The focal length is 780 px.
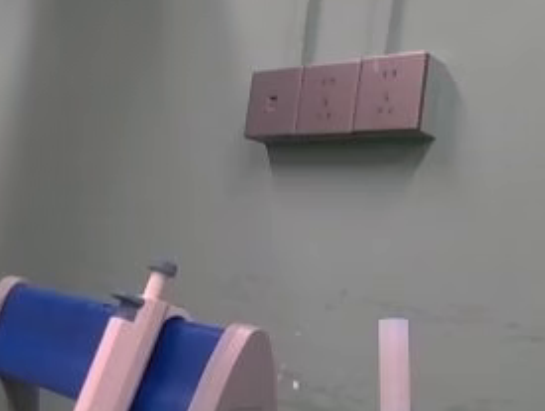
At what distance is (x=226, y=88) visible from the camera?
3.541 feet

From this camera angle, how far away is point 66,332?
58.0 centimetres

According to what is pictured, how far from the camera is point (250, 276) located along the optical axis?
38.67 inches

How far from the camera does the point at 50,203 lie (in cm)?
133.2

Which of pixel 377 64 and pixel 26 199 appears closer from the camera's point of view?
pixel 377 64

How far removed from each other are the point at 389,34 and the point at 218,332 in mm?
533

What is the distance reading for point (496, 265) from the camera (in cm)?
75.3

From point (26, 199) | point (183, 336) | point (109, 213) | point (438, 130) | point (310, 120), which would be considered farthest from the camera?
point (26, 199)

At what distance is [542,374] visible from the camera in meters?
0.699

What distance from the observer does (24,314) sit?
620 mm

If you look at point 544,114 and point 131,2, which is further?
point 131,2

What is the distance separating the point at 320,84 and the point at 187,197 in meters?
0.279

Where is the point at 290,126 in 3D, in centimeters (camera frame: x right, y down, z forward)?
(2.3, -9.4, 93.6)

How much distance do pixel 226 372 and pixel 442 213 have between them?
0.427m

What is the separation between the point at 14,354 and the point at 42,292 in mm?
50

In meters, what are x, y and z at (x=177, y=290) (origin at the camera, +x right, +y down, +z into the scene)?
(-0.127, 0.116, 1.073)

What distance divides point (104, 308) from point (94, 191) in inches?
27.80

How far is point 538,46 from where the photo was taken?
767 mm

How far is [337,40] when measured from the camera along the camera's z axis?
0.954 m

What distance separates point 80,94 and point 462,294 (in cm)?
80.2

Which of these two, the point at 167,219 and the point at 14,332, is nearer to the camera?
the point at 14,332

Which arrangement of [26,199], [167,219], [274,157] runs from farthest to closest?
[26,199], [167,219], [274,157]

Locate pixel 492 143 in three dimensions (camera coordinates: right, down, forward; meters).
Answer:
(0.225, -0.063, 0.781)
